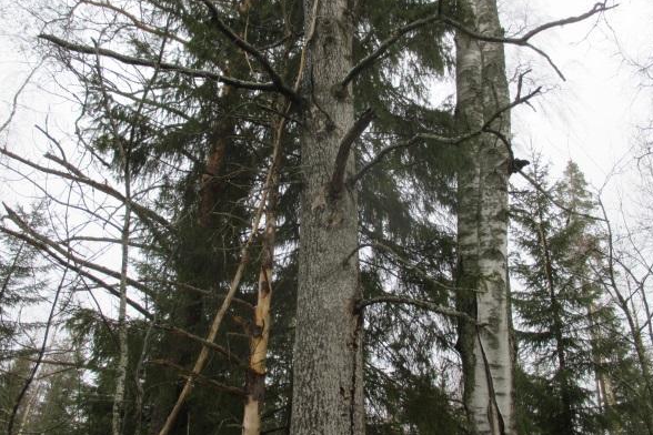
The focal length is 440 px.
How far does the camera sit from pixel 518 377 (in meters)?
7.93

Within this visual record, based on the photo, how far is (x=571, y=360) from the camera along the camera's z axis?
9.07 metres

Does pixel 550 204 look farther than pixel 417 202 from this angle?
Yes

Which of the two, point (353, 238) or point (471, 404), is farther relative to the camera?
point (471, 404)

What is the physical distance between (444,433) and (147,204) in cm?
364

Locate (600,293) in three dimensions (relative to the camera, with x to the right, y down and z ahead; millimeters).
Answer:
(6079, 1689, 9944)

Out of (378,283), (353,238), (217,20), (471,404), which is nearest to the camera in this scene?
(217,20)

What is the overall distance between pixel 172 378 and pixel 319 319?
228 centimetres

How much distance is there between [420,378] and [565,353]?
21.0 feet

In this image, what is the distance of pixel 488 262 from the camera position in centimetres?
391

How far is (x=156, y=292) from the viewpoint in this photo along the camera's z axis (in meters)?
3.65

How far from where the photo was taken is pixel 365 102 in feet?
14.3

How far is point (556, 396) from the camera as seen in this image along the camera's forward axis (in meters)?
8.78

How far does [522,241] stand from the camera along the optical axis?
10482 millimetres

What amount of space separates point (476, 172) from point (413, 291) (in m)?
1.34

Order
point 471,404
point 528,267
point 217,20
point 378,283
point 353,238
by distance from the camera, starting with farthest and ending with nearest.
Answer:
point 528,267 → point 378,283 → point 471,404 → point 353,238 → point 217,20

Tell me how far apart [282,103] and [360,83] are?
0.77 metres

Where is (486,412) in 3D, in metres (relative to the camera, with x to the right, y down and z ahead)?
(1.25, 1.52, 3.48)

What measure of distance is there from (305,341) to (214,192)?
2938 mm

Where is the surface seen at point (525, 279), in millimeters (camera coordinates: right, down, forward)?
(4450, 1376, 9975)

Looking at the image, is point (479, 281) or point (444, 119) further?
point (444, 119)

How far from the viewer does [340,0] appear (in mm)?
3638

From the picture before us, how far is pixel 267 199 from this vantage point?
3801mm
